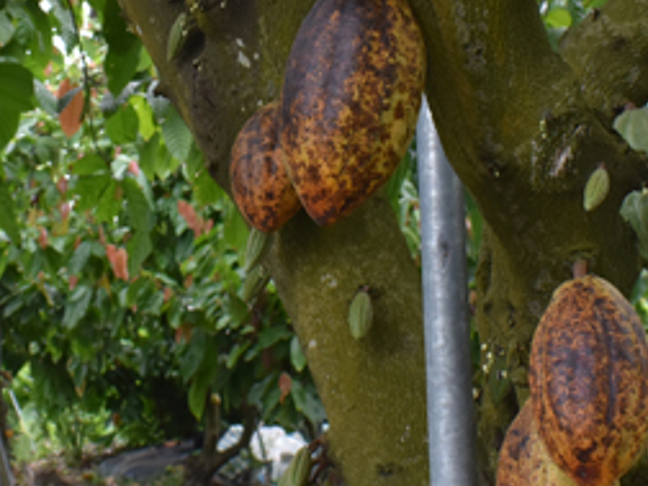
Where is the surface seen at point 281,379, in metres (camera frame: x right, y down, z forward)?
(-0.18, 0.56, 5.42)

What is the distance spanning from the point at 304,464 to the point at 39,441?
34.0ft

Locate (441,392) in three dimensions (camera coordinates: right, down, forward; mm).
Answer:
(80, 101, 898)

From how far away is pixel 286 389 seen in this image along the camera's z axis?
5491mm

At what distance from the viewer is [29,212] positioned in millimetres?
5880

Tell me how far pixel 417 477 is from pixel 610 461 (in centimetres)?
32

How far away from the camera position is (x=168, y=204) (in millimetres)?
6716

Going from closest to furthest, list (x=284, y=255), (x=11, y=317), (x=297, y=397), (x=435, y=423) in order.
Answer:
1. (x=435, y=423)
2. (x=284, y=255)
3. (x=297, y=397)
4. (x=11, y=317)

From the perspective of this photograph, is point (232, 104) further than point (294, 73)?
Yes

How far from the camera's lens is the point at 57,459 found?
10.1 metres

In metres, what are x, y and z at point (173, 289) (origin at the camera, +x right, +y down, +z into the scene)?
(-0.75, 0.23, 6.45)

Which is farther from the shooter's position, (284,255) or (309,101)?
(284,255)

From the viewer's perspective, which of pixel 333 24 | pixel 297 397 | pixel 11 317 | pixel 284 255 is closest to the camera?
pixel 333 24

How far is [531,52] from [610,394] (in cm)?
22

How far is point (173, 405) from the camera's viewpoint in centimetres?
912

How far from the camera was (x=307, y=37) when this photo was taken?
2.56 feet

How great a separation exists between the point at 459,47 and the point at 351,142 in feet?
0.31

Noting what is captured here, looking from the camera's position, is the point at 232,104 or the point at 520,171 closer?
the point at 520,171

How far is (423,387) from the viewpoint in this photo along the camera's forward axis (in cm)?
108

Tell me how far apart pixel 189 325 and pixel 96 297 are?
0.82 meters

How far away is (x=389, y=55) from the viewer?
0.76m

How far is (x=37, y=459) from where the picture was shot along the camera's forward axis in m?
10.7

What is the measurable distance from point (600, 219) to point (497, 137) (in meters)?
0.10
